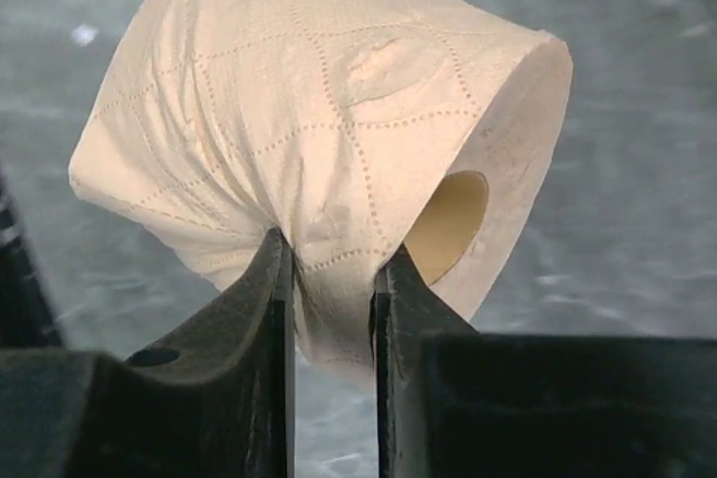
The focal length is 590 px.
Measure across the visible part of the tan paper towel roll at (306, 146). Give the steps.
Actual size ≈ 13.5 cm
Endpoints: (109, 64), (519, 235)
Size in pixels = √((519 − 109)² + (235 − 64)²) = 444 px
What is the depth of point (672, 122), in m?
0.40
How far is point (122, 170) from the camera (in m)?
0.15
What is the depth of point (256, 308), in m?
0.09
